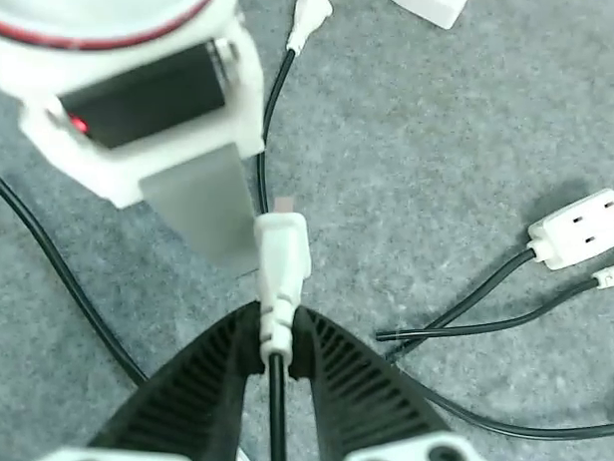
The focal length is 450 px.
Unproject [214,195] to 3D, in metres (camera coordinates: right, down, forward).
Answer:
(-0.027, -0.010, 0.130)

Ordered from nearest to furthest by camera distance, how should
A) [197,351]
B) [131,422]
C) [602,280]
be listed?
[131,422]
[197,351]
[602,280]

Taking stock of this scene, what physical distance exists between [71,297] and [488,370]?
20.7 centimetres

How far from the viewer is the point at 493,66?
0.28 meters

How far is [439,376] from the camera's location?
22.3 centimetres

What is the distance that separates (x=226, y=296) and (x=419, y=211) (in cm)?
11.3

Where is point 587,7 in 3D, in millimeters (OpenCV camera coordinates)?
(191, -152, 302)

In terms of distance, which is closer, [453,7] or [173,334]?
[173,334]

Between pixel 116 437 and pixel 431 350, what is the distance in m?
0.18

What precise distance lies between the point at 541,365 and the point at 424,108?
6.09 inches

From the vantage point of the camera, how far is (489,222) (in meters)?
0.25

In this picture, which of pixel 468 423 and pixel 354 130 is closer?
pixel 468 423

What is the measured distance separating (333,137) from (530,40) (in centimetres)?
15.1

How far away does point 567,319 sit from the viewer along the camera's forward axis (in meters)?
0.24

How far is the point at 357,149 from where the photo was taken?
0.25 m

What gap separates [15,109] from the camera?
0.23m

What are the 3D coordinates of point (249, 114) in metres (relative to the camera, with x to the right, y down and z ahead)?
(-0.014, -0.029, 0.114)

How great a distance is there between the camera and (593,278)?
24.4 cm

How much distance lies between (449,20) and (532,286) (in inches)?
6.48

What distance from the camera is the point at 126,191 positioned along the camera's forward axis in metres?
0.12

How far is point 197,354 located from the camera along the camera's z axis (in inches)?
4.04

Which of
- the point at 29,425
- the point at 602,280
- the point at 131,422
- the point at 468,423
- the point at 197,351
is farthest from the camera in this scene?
the point at 602,280

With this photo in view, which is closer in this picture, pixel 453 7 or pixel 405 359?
pixel 405 359
